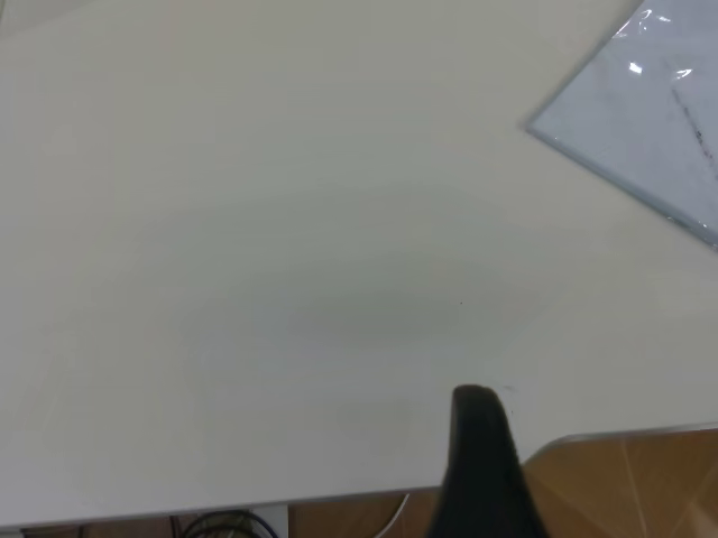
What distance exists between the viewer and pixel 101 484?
0.46m

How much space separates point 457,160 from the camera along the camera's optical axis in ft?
1.84

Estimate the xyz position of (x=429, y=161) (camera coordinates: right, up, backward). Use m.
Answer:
(0.051, 0.094, -0.561)

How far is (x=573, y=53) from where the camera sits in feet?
1.94

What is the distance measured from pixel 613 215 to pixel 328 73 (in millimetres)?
270

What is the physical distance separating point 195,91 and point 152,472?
32.8 cm

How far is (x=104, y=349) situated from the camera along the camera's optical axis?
0.50 meters

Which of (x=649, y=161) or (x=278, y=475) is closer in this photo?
(x=278, y=475)

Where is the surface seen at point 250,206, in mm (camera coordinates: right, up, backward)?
(-93, 57, -551)

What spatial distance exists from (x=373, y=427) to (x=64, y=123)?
1.238 feet

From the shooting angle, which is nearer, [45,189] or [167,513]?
[167,513]

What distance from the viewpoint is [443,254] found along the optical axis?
52.3 centimetres

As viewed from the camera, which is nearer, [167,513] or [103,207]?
[167,513]

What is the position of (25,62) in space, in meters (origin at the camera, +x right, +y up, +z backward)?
(-0.311, 0.197, -0.633)

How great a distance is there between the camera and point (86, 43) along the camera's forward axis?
63.7 centimetres

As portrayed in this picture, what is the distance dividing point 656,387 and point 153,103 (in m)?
0.46

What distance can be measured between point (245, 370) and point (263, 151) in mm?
191

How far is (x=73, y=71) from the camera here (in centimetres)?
62.4

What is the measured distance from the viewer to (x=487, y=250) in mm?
522

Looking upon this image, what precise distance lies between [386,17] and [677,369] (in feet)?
1.28

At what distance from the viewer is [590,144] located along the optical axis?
1.824 feet
